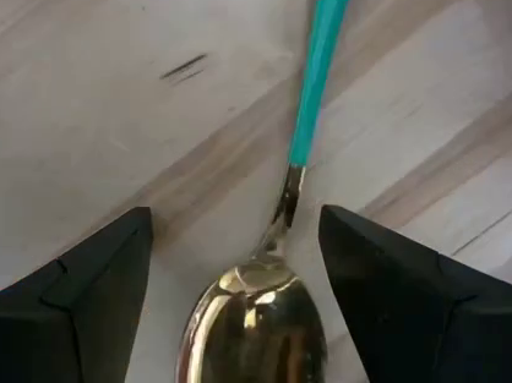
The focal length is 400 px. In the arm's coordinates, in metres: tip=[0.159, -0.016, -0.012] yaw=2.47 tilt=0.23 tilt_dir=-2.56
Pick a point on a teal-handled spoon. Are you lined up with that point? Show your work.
Teal-handled spoon: pixel (287, 224)
Going straight down, the gripper lands at: (242, 224)
Offset right in the picture ≈ 0.013 m
Offset up in the picture ≈ 0.000 m
Picture right, in the arm's axes = (cos(yaw), sin(yaw)) = (cos(2.47), sin(2.47)) = (-0.783, 0.622)
Picture up, in the arm's axes = (-sin(yaw), cos(yaw)) = (-0.622, -0.783)
Move = offset right · picture right + offset up · picture up = 0.013 · (-0.783, 0.622) + 0.000 · (-0.622, -0.783) = (-0.010, 0.008) m
Goal = tip + move = (0.159, -0.016) + (-0.010, 0.008) = (0.149, -0.008) m
Length of the move = √((-0.010)² + 0.008²) = 0.013 m
Lined up (within 0.02 m)? 0.013 < 0.02, so yes
